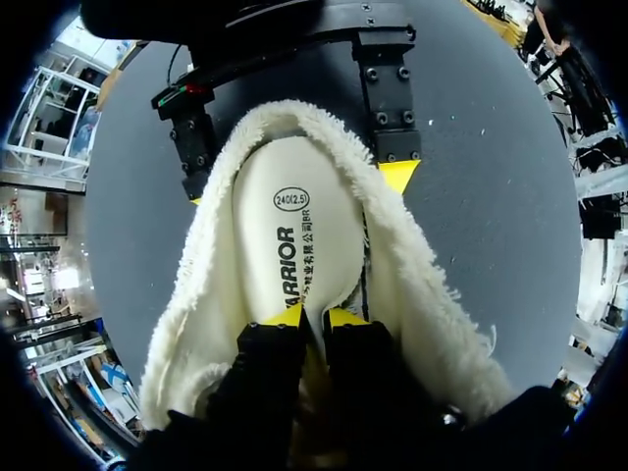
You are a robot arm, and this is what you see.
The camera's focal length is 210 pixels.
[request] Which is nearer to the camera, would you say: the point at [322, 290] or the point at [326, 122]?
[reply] The point at [326, 122].
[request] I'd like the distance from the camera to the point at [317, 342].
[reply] About 9.6cm.
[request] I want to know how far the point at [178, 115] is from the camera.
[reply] About 7.9cm.
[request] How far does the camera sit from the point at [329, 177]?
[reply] About 9.3cm.
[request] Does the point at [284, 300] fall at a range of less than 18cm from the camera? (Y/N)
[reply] Y.
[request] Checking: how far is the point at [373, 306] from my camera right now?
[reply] About 8.9cm.
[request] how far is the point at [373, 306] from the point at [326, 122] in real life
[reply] About 8.3cm.
